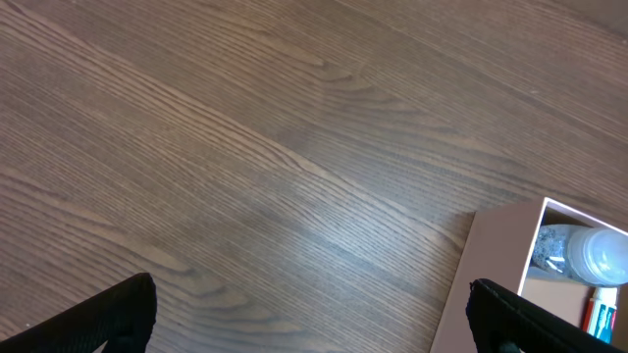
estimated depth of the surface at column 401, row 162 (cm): 37.4
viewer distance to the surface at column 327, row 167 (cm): 36.5
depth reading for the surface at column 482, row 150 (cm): 38.7
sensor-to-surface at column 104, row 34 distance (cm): 37.8
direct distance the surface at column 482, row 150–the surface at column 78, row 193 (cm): 46.1
